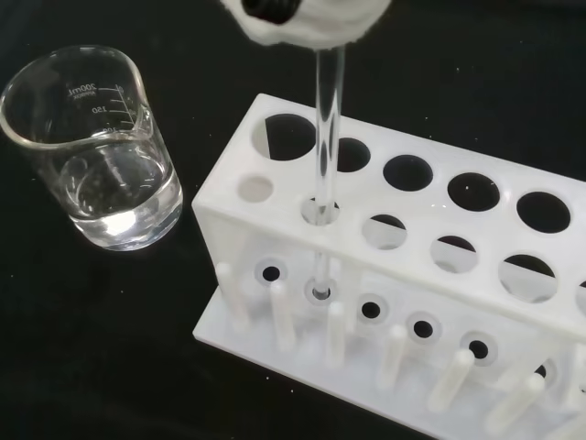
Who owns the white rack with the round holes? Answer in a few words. Can't tell from the photo.
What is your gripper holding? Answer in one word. Tube
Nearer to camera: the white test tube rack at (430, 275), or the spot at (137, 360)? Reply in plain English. Out of the white test tube rack at (430, 275) and the spot at (137, 360), closest to the camera is the white test tube rack at (430, 275).
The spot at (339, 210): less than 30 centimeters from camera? Yes.
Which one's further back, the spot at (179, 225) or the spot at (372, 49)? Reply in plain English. Between the spot at (372, 49) and the spot at (179, 225), the one that lies farther from the camera is the spot at (372, 49).
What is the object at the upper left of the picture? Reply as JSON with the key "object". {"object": "glass beaker"}
